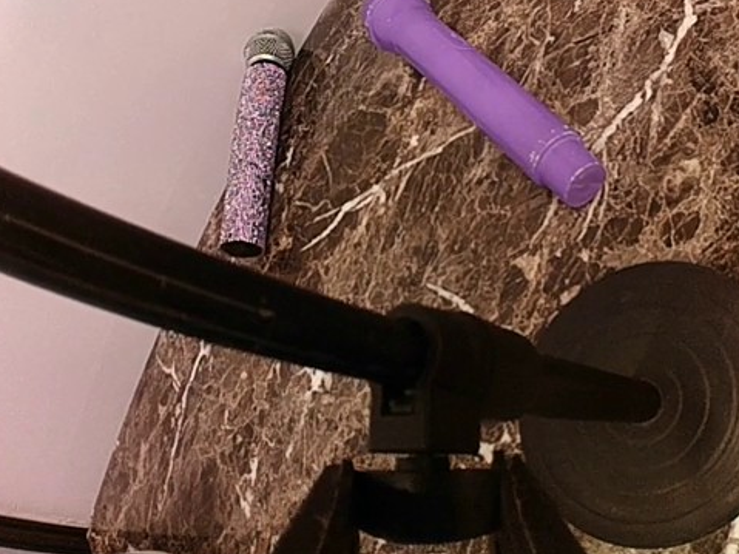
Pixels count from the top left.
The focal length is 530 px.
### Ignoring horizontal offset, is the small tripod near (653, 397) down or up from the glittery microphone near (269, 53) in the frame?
Down

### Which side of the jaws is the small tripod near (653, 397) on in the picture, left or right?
Right

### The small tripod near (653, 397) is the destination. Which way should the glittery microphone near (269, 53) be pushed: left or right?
Right

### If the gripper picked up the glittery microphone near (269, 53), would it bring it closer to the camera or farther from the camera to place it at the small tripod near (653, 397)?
Closer

